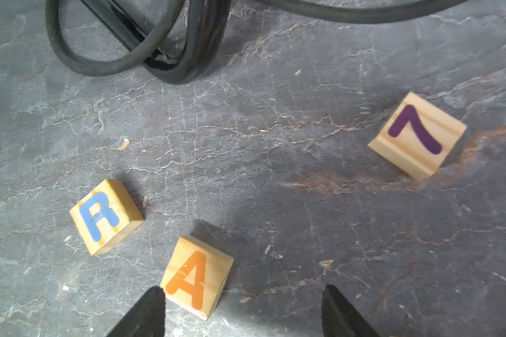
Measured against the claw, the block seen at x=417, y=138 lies right.
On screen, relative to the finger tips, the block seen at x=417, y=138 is higher.
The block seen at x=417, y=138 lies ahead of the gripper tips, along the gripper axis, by 5.2 cm.
